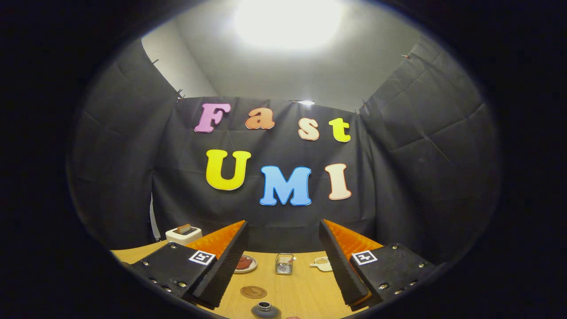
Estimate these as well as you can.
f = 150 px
The spot at pixel <282, 95> lies at roughly 2.656 m from the camera.
In this image, the depth of the spot at pixel <224, 206> is roughly 0.809 m.
Looking through the camera, the spot at pixel <297, 125> is about 1.073 m away.
From the viewpoint of this photo, the spot at pixel <236, 110> is 1.081 m away.
From where the picture was taken, the spot at pixel <354, 216> is about 0.841 m away.
Looking through the camera, the spot at pixel <246, 184> is about 0.872 m away.
In camera coordinates, the spot at pixel <254, 160> has a depth of 0.932 m.
The 3D distance between the spot at pixel <254, 160> and the spot at pixel <297, 125> comes to 0.450 m.
